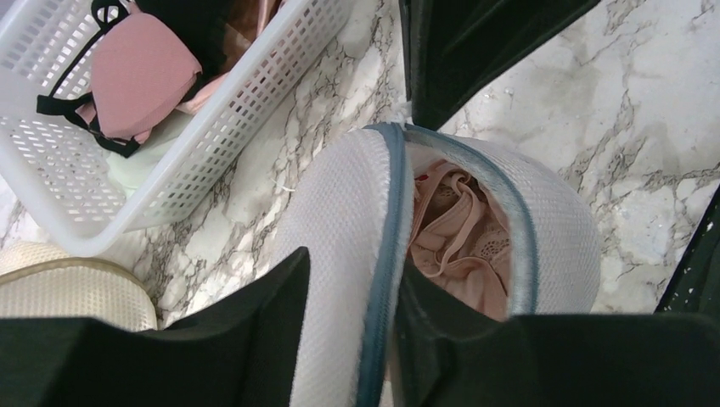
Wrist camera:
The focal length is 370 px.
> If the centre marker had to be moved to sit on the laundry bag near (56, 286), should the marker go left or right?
left
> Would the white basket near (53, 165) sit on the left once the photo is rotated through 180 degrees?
no
